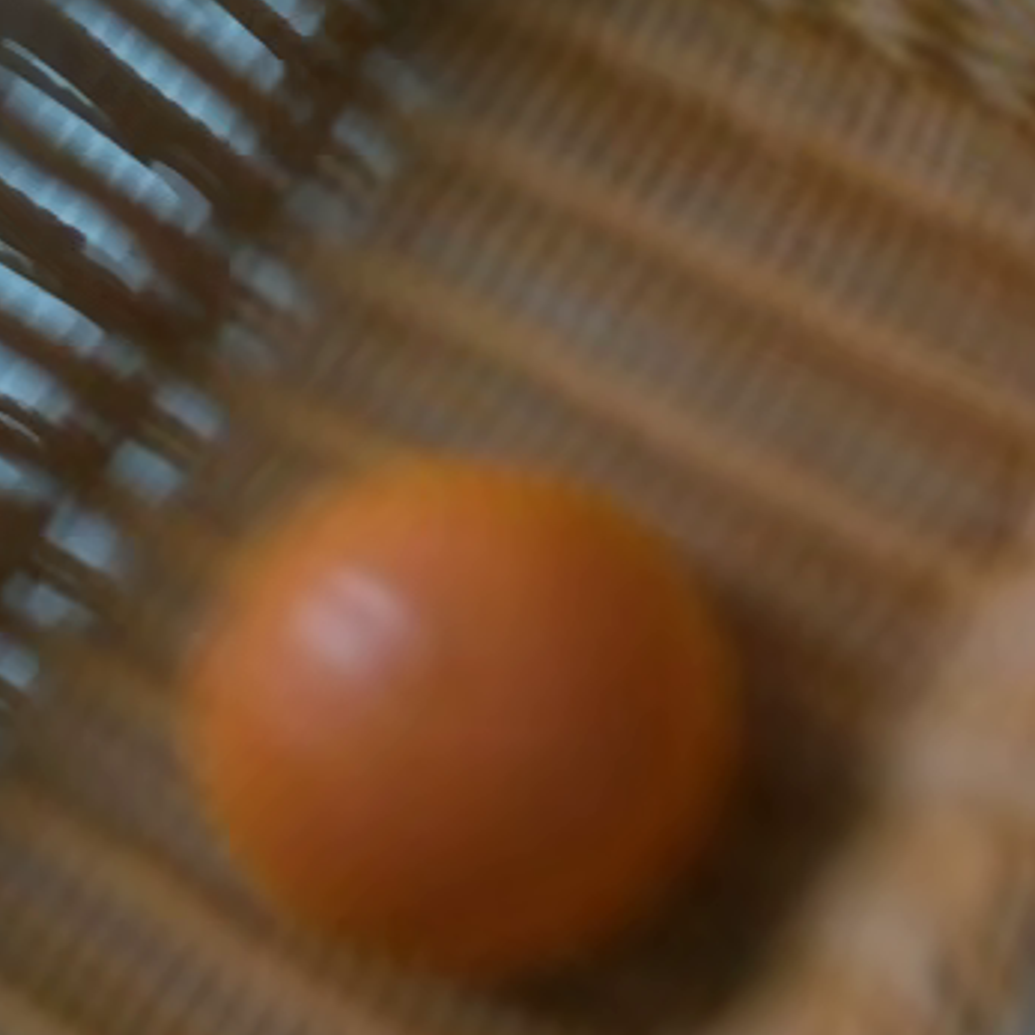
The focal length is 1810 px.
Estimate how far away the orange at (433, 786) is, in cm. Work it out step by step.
Actual size ~ 6.5 cm
Endpoints: (365, 950), (561, 485)
Apparent size = sqrt((561 - 365)**2 + (950 - 485)**2) = 505 px
Depth = focal length * actual size / apparent size = 1810 * 6.5 / 505 = 23.3 cm
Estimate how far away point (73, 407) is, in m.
0.270
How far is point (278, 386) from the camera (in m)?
0.277
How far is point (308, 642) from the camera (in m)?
0.225
